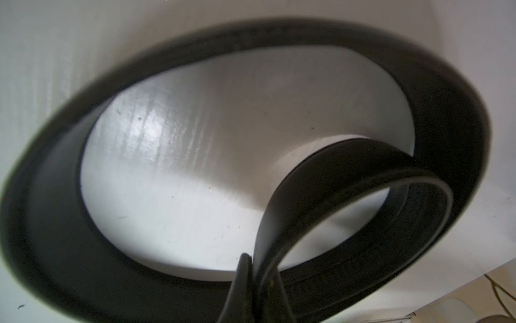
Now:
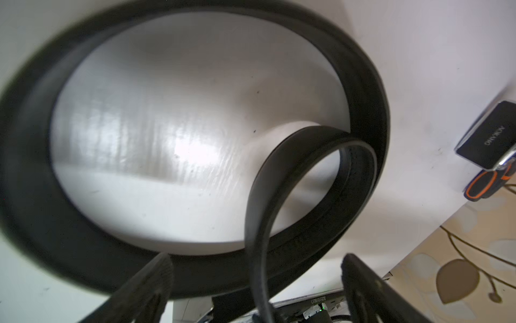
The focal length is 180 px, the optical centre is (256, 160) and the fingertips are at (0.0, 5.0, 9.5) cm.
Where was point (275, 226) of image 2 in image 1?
[286, 260]
